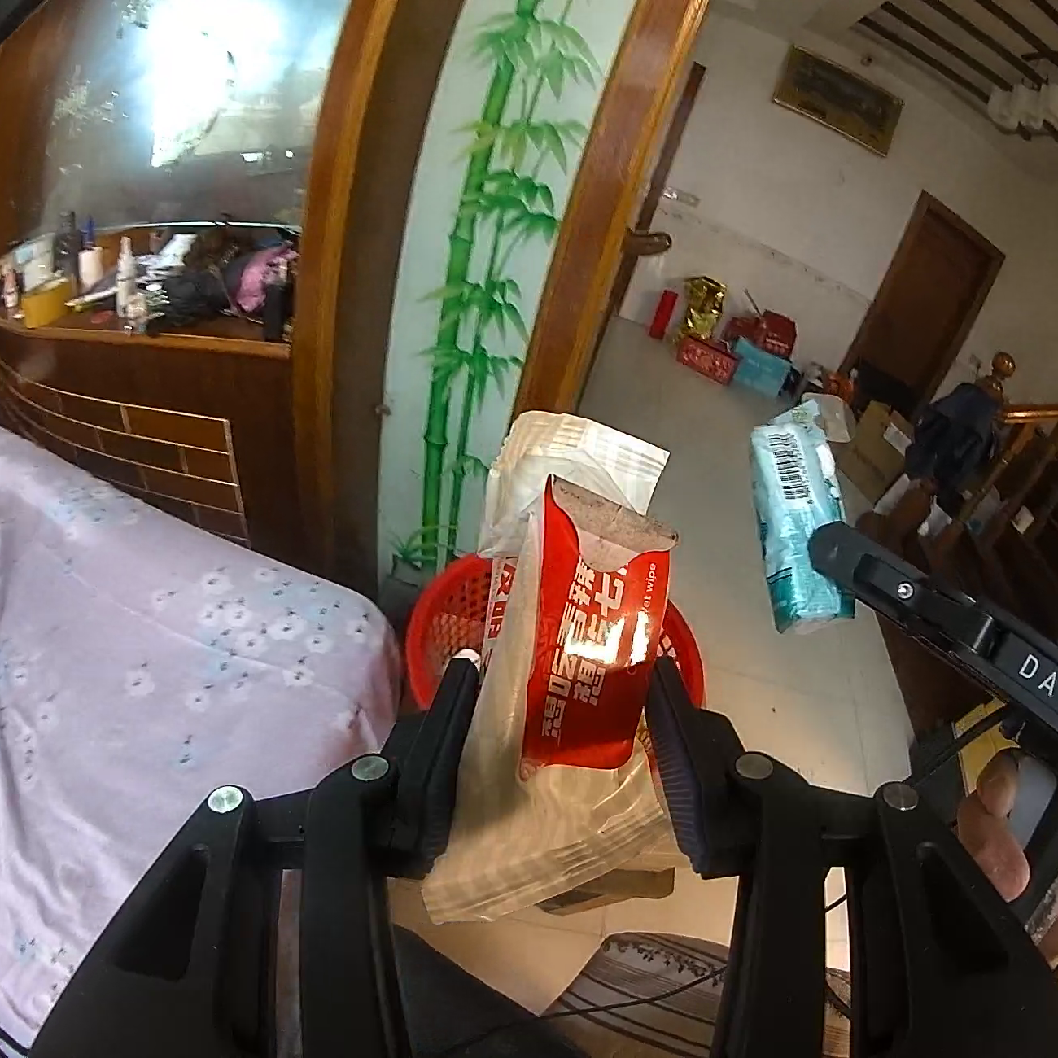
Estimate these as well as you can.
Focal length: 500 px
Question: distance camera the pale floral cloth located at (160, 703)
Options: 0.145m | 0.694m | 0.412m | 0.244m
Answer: 0.244m

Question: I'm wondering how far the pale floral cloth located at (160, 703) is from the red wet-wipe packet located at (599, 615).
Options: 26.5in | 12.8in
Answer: 12.8in

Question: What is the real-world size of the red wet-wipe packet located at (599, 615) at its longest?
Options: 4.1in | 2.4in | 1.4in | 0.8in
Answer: 2.4in

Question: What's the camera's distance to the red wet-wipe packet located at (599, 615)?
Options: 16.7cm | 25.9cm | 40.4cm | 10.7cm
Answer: 10.7cm

